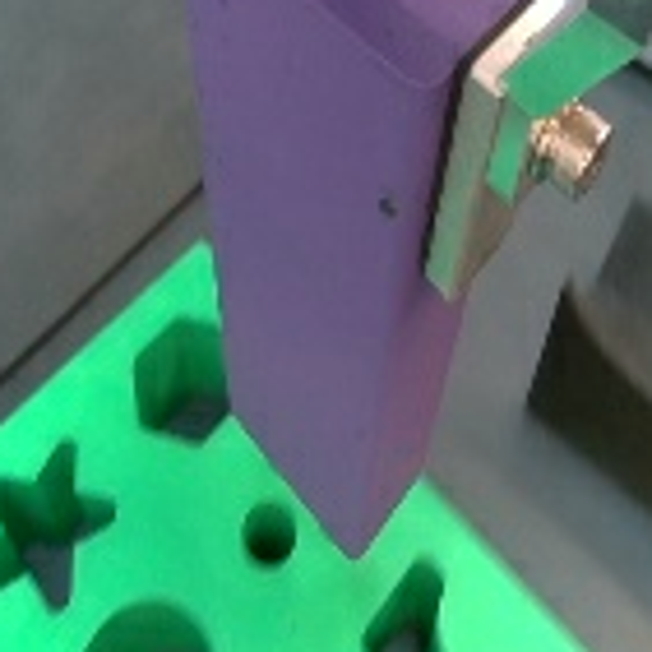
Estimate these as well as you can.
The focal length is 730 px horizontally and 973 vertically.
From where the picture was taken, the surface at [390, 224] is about 12.9 cm away.
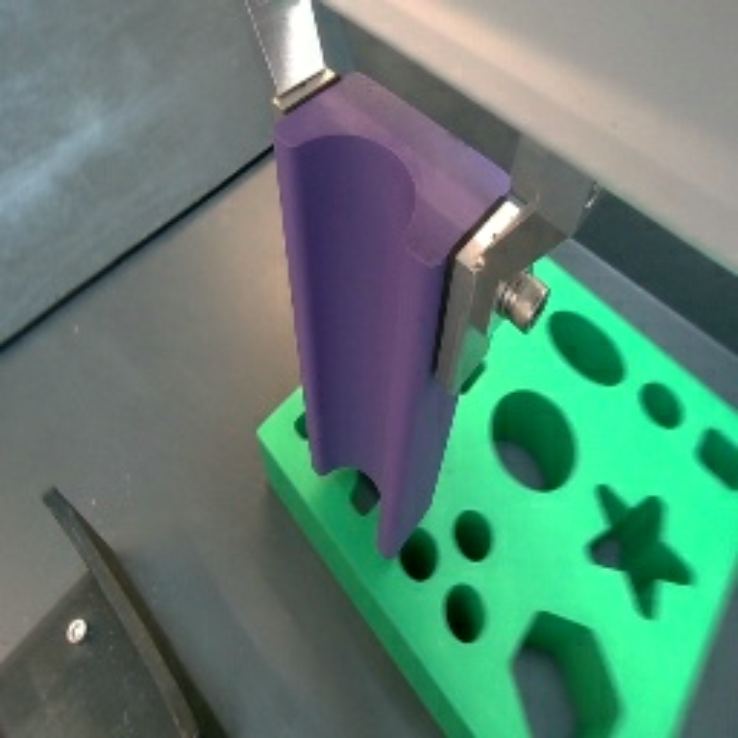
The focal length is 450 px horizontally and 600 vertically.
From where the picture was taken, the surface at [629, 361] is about 30.1 cm away.
